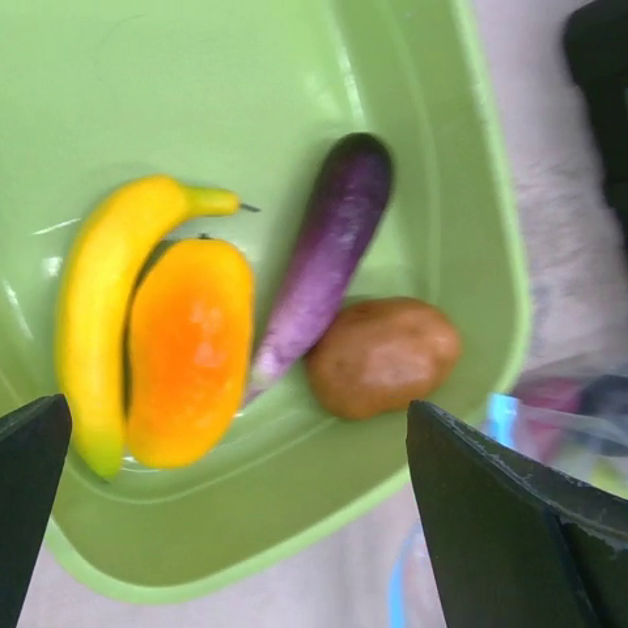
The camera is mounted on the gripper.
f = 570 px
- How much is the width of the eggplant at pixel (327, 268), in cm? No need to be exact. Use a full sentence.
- The true width of the eggplant at pixel (327, 268) is 4 centimeters.
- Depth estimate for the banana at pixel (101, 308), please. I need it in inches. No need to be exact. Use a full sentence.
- The banana at pixel (101, 308) is at a depth of 10 inches.
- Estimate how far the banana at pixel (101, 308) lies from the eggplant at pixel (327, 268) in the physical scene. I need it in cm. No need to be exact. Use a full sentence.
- The segment joining the eggplant at pixel (327, 268) and the banana at pixel (101, 308) has a length of 12 centimeters.
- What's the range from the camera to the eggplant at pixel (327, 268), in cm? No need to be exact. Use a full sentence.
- The eggplant at pixel (327, 268) appears at a camera distance of 31 centimeters.
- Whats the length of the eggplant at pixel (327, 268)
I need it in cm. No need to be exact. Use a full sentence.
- The estimated length of the eggplant at pixel (327, 268) is 14 centimeters.
